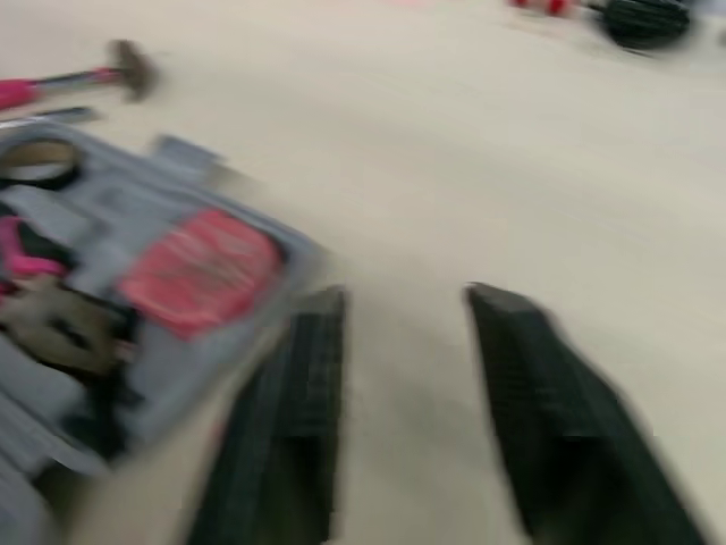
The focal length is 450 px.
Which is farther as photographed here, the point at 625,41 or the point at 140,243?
the point at 625,41

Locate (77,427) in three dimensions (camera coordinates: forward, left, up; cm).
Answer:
(14.3, 9.3, -5.0)

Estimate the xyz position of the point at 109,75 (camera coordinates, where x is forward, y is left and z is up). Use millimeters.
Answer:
(321, 185, 143)

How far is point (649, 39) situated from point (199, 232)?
1.381 ft

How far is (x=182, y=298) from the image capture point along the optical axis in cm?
17.5

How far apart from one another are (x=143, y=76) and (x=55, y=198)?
0.473ft

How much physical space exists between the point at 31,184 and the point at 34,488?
0.16 m

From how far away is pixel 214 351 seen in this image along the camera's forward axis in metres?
0.16

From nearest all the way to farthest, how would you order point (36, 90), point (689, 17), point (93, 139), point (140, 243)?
point (140, 243)
point (93, 139)
point (36, 90)
point (689, 17)

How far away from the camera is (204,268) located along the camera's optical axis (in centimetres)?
18.5

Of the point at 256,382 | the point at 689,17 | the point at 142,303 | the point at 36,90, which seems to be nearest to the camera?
the point at 256,382

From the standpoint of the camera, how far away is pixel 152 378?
16.1cm

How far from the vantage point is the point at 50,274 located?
186 mm

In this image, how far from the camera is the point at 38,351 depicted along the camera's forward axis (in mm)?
160

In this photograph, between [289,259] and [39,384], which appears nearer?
[39,384]

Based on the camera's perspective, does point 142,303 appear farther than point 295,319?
Yes

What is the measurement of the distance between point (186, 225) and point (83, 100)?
0.18 m

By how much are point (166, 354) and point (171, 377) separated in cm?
1.1

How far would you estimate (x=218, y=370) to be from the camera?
0.533 ft

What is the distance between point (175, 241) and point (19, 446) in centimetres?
9.3

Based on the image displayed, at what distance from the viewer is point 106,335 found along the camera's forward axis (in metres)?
0.17

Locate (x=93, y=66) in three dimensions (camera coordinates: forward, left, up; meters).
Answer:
(0.343, 0.210, 0.160)

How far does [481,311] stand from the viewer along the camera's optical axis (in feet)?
0.30
